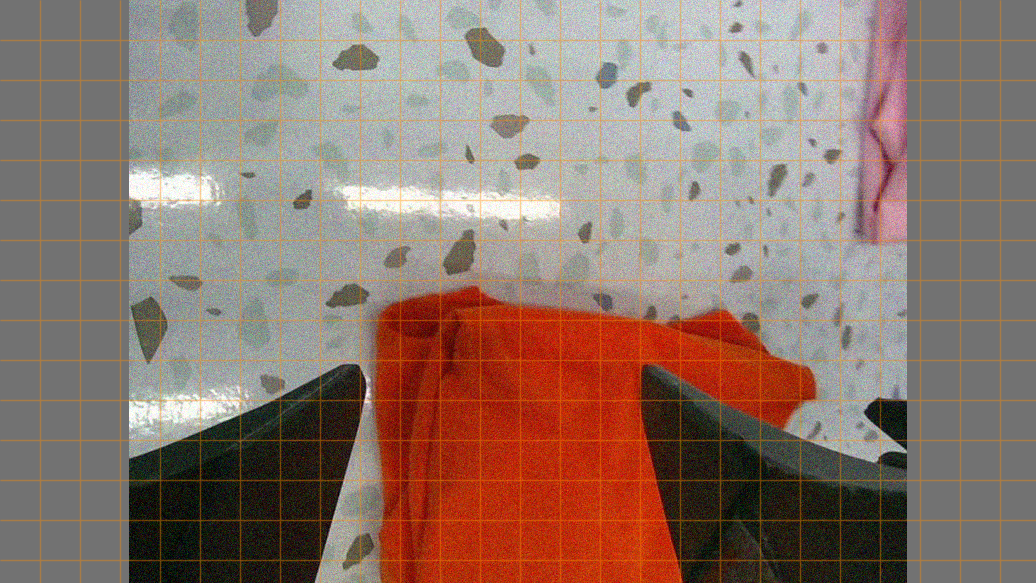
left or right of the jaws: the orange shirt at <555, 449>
Right.
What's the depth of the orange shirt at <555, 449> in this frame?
0.260 metres.
